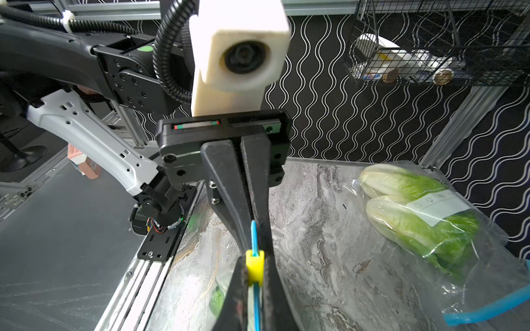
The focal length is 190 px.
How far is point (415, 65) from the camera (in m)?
0.36
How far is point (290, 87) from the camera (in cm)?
54.2
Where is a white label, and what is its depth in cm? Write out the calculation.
Position in the image: (439, 205)
Edge pixels: (431, 193), (443, 218)
Span in pixels = √((443 - 431)² + (218 - 193)²) = 28 px
Physical span ≈ 5.2 cm
Depth = focal length · physical span / span in pixels = 190 · 5.2 / 28 = 35.3 cm
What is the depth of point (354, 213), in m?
0.48
